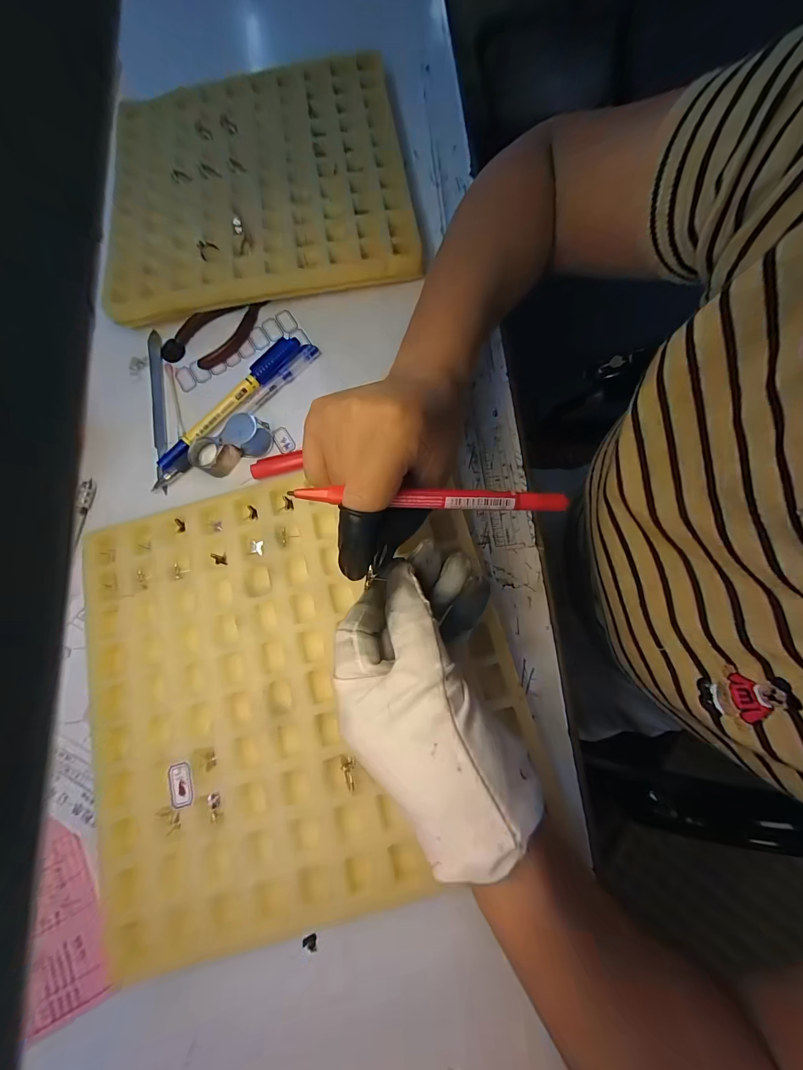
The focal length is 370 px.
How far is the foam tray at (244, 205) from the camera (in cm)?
32.4
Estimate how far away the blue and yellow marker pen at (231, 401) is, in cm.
28.5
